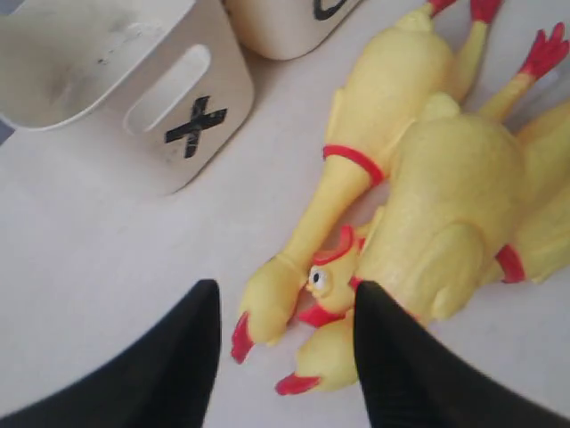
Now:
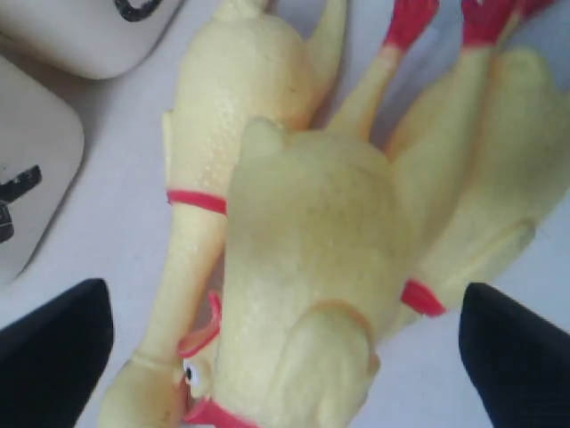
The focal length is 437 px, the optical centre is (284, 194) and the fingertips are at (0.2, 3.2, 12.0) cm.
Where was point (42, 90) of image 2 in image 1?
[239, 54]
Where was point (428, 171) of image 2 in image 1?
[549, 157]
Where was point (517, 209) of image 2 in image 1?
out of view
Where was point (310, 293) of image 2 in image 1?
[455, 212]
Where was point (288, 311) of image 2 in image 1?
[437, 221]
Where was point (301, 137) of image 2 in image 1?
[468, 112]
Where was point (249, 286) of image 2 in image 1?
[411, 201]
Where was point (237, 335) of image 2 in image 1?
[393, 232]
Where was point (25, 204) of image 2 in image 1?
[209, 135]
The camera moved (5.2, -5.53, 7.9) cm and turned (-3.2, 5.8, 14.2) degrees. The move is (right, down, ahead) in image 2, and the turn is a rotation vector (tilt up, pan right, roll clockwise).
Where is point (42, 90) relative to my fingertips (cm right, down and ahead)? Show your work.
Same point in image 1: (239, 54)
Lens distortion: small
Corrected for the turn = (239, 54) rotated by (3.2, -5.8, -14.2) degrees = (155, 45)
Parallax in x = 155 - 42 = 113 px
Pixels from centre = 155 - 284 = -129 px
Depth = (focal length * move right - pixels from centre * move ahead) / parallax = (437 * 5.2 - (-129) * 7.9) / 113 = (2272.4 - (-1019.1)) / 113 = 3291.5 / 113 = 29.1 cm
Right of the camera ≈ -15.9 cm
Down from the camera ≈ -6.8 cm
Offset = (right, down, depth) - fingertips = (-15.9, -6.8, 29.1) - (0.2, 3.2, 12.0) = (-16.1, -10.0, 17.1) cm
Would closing now pinch that exact spot? no
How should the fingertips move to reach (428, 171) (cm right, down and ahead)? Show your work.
Same point in image 1: (549, 157)
Lens distortion: small
Corrected for the turn = (549, 157) rotated by (3.2, -5.8, -14.2) degrees = (475, 79)
Parallax in y = 79 - 171 = -92 px
Pixels from centre = 79 - 194 = -115 px
Depth = (focal length * move down - pixels from centre * move ahead) / parallax = (437 * (-5.53) - (-115) * 7.9) / (-92) = (-2416.61 - (-908.5)) / (-92) = -1508.11 / (-92) = 16.4 cm
Right of the camera = (x - centre x) * depth / focal length = (428 - 284) * 16.4 / 437 = 5.4 cm
Down from the camera = (y - centre y) * depth / focal length = (171 - 194) * 16.4 / 437 = -0.9 cm
Offset = (right, down, depth) - fingertips = (5.4, -0.9, 16.4) - (0.2, 3.2, 12.0) = (5.2, -4.1, 4.4) cm
Would closing now pinch that exact spot? no
